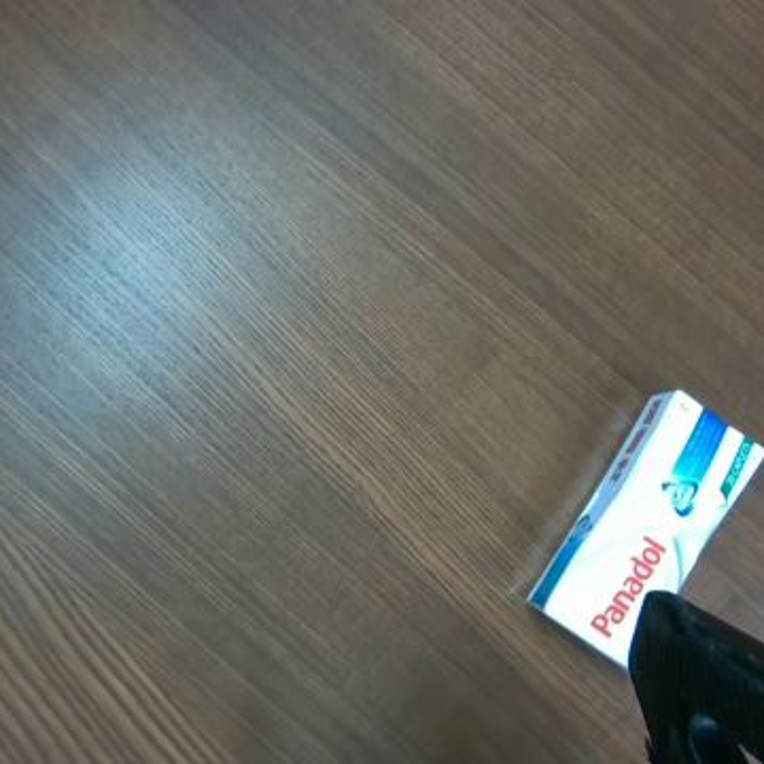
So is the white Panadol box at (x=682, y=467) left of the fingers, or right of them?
right

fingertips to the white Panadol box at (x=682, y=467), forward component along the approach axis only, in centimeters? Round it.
about 19 cm

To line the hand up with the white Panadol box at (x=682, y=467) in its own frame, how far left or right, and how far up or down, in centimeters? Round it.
right: 17 cm / down: 10 cm

